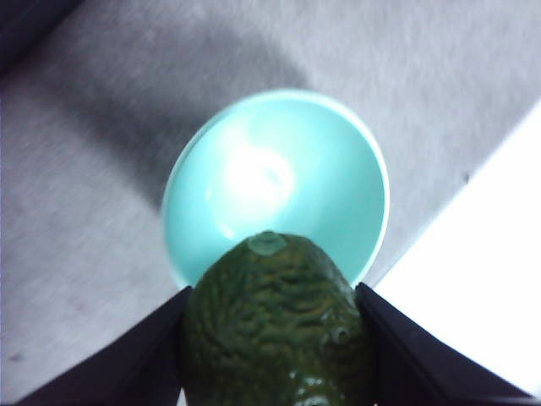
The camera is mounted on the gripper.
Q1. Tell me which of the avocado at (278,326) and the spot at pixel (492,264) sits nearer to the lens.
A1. The avocado at (278,326).

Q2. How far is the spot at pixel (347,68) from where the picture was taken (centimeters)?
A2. Roughly 24.7 centimeters.

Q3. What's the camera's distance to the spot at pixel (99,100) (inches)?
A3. Roughly 8.1 inches.

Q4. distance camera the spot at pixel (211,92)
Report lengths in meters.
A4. Roughly 0.223 meters.

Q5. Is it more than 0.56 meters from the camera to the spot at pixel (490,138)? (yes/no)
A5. No.

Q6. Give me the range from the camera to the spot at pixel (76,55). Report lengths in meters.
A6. Roughly 0.198 meters.

